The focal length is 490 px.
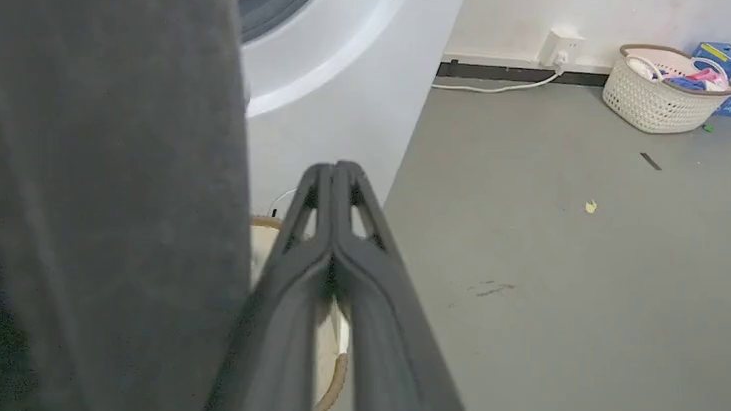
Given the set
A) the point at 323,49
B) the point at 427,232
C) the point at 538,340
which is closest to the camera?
the point at 323,49

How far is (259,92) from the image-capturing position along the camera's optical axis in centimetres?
51.4

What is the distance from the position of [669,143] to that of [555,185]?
1.554 ft

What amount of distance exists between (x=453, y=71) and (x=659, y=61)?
56.9cm

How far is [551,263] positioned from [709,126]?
911 mm

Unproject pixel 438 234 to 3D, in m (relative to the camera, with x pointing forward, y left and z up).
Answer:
(0.835, -0.117, -0.047)

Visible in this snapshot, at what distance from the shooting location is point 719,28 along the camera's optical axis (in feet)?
4.48

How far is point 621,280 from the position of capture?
86.5 cm

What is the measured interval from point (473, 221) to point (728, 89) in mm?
937

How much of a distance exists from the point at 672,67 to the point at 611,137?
29.8 centimetres

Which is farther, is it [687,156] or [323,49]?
[687,156]

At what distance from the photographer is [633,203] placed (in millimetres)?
1036

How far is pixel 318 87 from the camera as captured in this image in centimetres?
51.5

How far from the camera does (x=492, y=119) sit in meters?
1.15

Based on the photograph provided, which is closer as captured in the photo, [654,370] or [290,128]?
[290,128]

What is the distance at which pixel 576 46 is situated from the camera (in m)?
1.24

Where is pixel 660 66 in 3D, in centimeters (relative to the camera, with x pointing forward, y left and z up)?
(126.2, -76.8, 36.3)

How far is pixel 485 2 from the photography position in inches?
43.66

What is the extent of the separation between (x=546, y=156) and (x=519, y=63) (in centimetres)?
32.0

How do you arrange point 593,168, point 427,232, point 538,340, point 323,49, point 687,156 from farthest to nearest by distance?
point 687,156 > point 593,168 > point 427,232 > point 538,340 > point 323,49

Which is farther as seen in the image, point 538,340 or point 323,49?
point 538,340

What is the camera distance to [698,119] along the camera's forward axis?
1.31 meters

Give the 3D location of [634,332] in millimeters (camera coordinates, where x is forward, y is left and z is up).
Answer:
(789, -411, -194)
